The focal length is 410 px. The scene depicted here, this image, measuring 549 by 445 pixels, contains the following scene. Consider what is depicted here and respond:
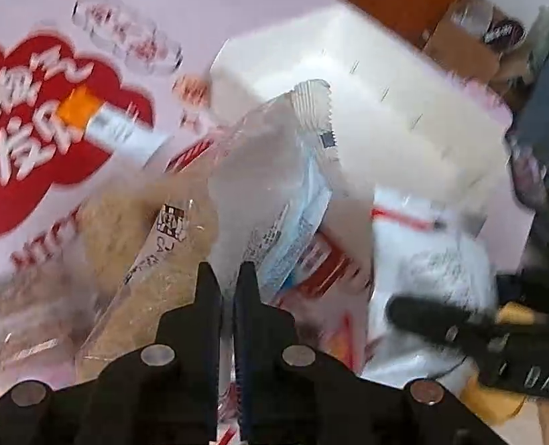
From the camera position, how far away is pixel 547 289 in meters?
0.20

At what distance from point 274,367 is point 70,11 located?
2.052 feet

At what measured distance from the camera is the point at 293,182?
0.14m

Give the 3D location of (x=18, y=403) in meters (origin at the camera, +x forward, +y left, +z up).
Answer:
(0.065, 0.049, -0.038)

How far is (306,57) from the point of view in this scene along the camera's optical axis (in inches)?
22.28

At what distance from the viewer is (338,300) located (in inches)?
16.02

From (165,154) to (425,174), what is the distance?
13.24 inches

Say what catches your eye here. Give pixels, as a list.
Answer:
- clear blue-printed snack bag [281,181]

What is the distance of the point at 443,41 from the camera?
5.184 ft

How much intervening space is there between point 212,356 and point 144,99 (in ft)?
1.42

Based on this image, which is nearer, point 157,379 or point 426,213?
point 157,379

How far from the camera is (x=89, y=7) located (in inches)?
20.67

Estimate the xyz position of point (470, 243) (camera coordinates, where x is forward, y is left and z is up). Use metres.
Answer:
(0.210, -0.109, -0.014)

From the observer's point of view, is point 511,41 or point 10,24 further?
point 511,41

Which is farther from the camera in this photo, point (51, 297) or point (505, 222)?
point (505, 222)

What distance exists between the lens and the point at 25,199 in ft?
1.18

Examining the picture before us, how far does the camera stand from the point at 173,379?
0.08 m

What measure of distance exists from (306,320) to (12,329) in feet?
0.85
